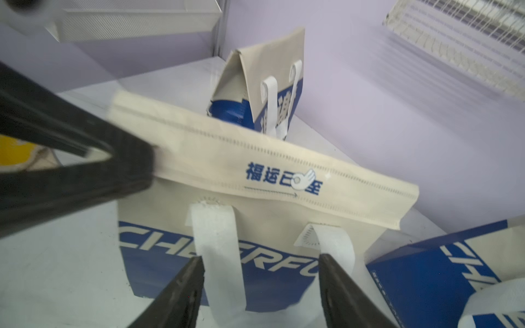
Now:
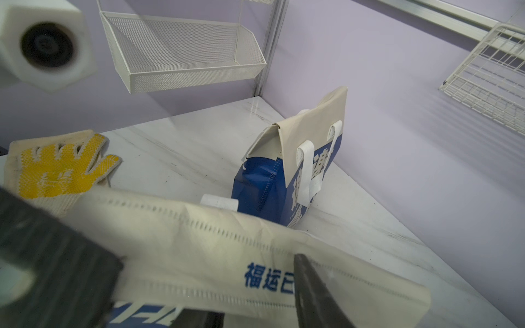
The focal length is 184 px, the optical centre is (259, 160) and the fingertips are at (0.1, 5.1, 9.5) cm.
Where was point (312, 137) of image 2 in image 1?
[275, 73]
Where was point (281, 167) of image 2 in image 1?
[247, 108]
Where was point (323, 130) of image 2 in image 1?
[285, 68]
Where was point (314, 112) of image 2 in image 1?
[275, 44]
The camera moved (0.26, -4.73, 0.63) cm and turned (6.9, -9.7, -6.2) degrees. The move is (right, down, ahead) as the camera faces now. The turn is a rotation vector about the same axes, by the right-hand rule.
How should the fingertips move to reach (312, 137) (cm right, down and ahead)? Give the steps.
Match in image 1: (275, 73)
Lens distortion: small, but non-square pixels can throw off triangulation
Depth ≈ 26.3 cm
Right of the camera ≈ 7.5 cm
Down from the camera ≈ -3.1 cm
Offset = (right, down, depth) - fingertips = (7.5, -3.1, 26.3) - (0.1, 5.1, 9.5) = (7.4, -8.2, 16.8) cm
Between the fingers? no
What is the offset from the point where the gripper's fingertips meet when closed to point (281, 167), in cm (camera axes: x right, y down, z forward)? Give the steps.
Match in image 1: (247, 108)
Lens distortion: small, but non-square pixels can throw off triangulation
Depth ≈ 27.4 cm
Right of the camera = (x - centre x) · depth / focal length = (281 - 259) · 27.4 / 184 = 3.3 cm
Down from the camera = (y - centre y) · depth / focal length = (167 - 160) · 27.4 / 184 = 1.0 cm
Offset = (right, down, depth) - fingertips = (3.3, 1.0, 27.4) - (0.1, 5.1, 9.5) = (3.2, -4.1, 17.9) cm
Between the fingers? no
